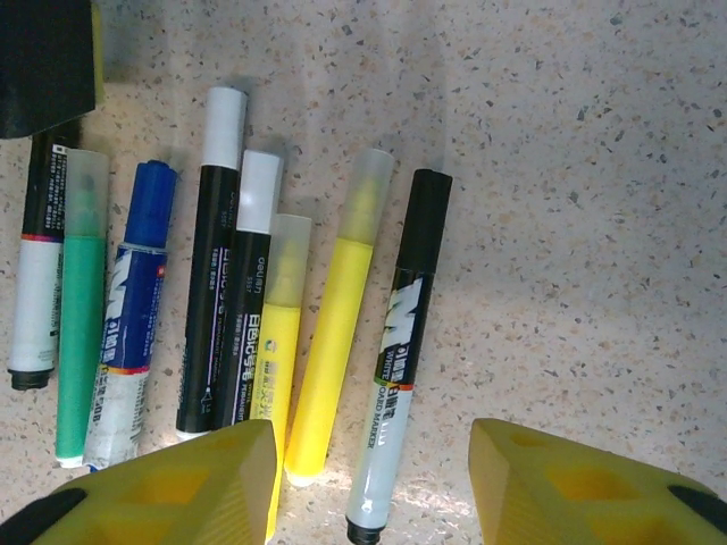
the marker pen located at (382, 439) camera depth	0.166 meters
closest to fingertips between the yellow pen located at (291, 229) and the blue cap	the yellow pen
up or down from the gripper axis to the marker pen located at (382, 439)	down
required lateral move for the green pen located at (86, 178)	left
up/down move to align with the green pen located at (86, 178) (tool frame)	0.028 meters up
